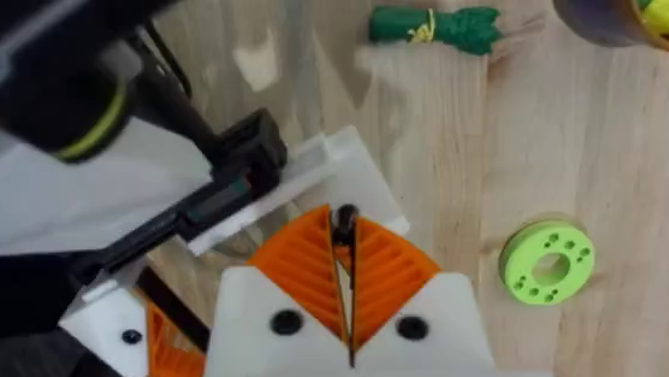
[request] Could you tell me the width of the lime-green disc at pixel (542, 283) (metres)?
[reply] 0.090 m.
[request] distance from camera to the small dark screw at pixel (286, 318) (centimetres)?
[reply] 13.9 cm.
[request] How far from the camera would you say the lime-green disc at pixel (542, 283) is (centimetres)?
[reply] 43.2 cm.
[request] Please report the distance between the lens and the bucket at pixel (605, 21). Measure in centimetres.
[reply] 30.6 cm.
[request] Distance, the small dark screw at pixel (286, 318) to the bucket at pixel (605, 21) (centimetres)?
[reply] 30.9 cm.
